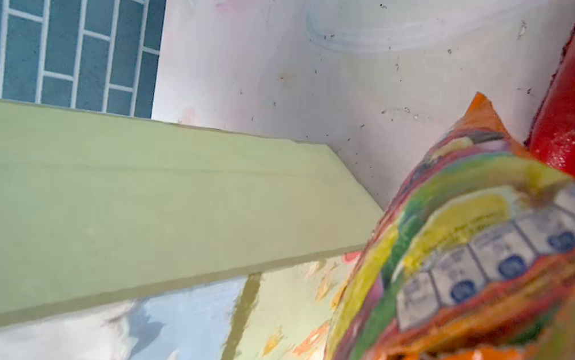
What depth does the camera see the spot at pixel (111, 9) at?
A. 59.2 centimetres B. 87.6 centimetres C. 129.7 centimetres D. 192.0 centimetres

A

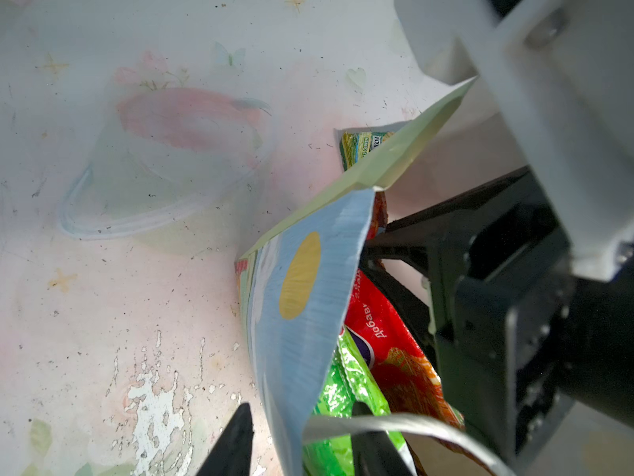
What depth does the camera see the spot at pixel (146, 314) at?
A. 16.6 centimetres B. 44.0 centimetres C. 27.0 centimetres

C

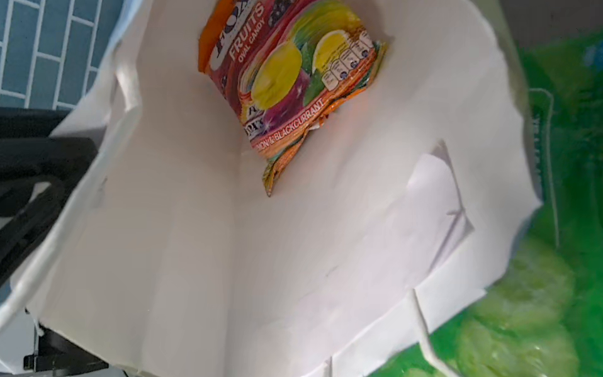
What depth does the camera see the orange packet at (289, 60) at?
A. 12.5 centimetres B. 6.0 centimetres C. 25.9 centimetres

C

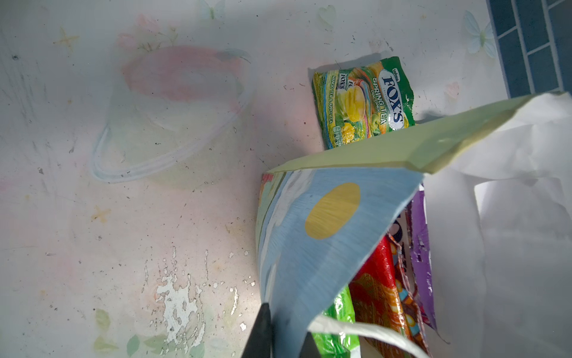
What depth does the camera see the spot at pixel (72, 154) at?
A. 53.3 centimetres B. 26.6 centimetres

B

